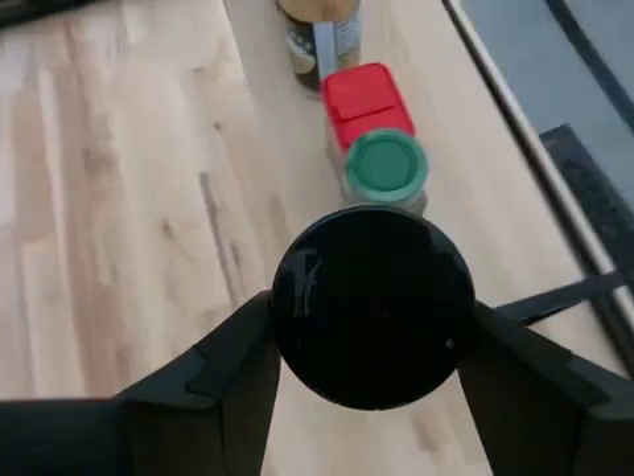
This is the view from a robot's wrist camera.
- What's the distance to the point at 386,52 from the camera position?
A. 38.6 centimetres
B. 58.5 centimetres
C. 88.5 centimetres
- A
- Please tell me the depth of the point at 262,156 as seen from the camera.
A. 52.8 centimetres
B. 19.4 centimetres
C. 87.1 centimetres
D. 32.0 centimetres
- A
- What's the distance to the point at 68,225 from the camera position?
A. 95.8 centimetres
B. 177.7 centimetres
C. 51.7 centimetres
D. 27.9 centimetres
- C
- Depth reading at the point at 231,439?
A. 6.5 centimetres
B. 3.7 centimetres
- A
- how much further is the point at 189,210 than the point at 330,197 from the cam
A. 37.4 centimetres
B. 17.0 centimetres
- B
